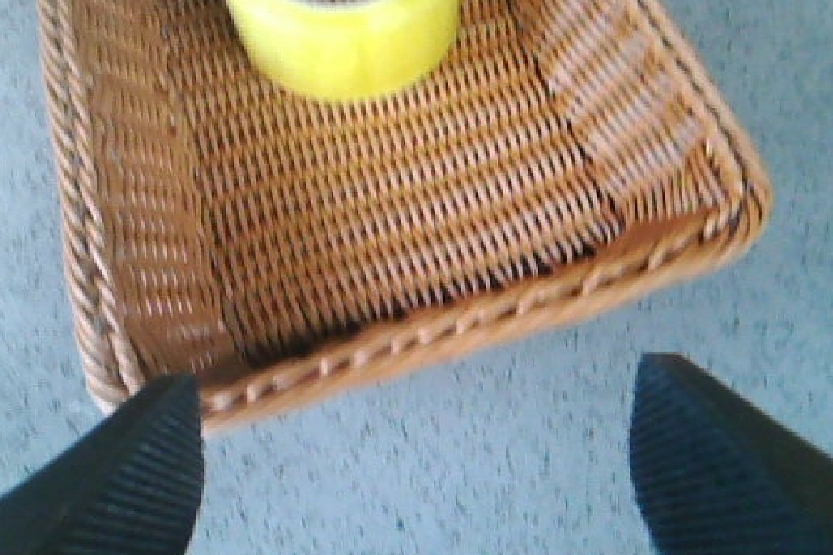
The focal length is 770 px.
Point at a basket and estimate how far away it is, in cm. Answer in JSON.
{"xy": [275, 244], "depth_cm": 32.5}
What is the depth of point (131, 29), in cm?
35.5
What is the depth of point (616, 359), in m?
0.31
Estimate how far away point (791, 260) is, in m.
0.33
